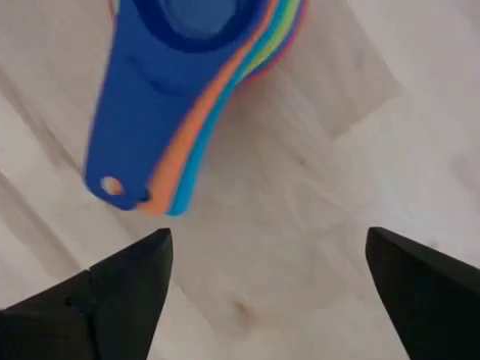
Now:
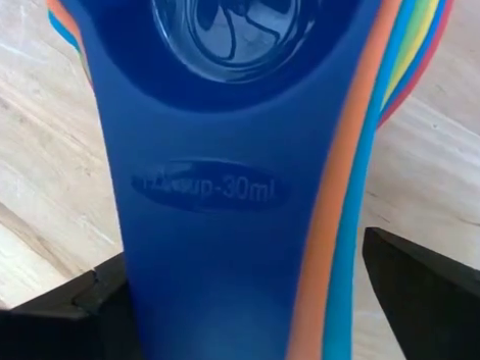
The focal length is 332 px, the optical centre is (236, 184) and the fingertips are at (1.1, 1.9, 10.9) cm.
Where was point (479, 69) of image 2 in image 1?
[327, 78]
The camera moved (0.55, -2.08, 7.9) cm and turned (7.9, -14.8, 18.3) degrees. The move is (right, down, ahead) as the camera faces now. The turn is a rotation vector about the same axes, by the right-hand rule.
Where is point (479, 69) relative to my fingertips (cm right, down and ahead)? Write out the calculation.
Same point in image 1: (327, 78)
Lens distortion: small
With the camera's turn undone = (327, 78) rotated by (-7.9, 14.8, -18.3) degrees = (386, 80)
Shift in x = 386 - 479 = -93 px
Pixels from centre = 386 - 236 = 150 px
Depth = (focal length · move right - pixels from centre · move ahead) / shift = (332 · 0.55 - 150 · 7.9) / (-93) = (182.6 - 1185) / (-93) = -1002.4 / (-93) = 10.8 cm
Right of the camera = (x - centre x) · depth / focal length = (479 - 236) · 10.8 / 332 = 7.9 cm
Down from the camera = (y - centre y) · depth / focal length = (69 - 184) · 10.8 / 332 = -3.7 cm
Offset = (right, down, depth) - fingertips = (7.9, -3.7, 10.8) - (1.1, 1.9, 10.9) = (6.8, -5.6, -0.1) cm
Would closing now pinch that exact spot? no
